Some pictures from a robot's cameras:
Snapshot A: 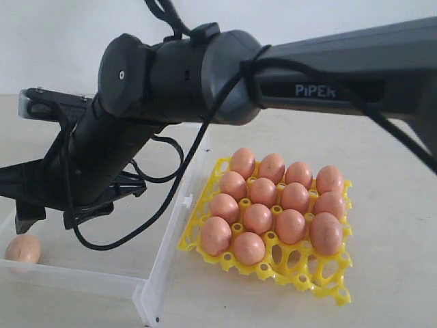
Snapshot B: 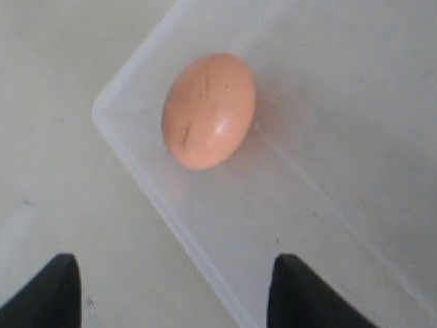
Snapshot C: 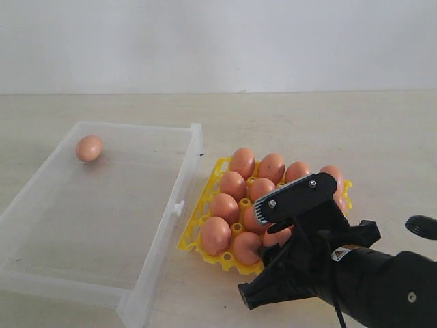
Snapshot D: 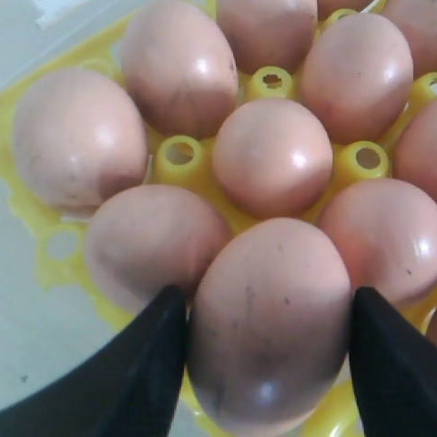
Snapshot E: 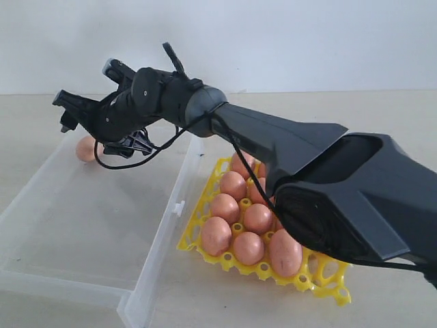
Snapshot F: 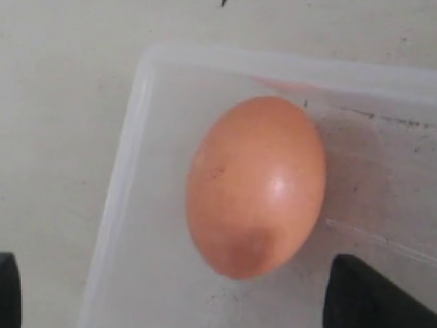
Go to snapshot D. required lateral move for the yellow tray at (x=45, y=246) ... left
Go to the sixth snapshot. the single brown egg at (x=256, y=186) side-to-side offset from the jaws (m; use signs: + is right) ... 0.022
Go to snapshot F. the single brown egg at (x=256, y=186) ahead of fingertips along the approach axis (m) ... 0.026
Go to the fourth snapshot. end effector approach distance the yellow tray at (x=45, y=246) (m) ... 0.033
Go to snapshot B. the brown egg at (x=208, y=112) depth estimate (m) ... 0.228
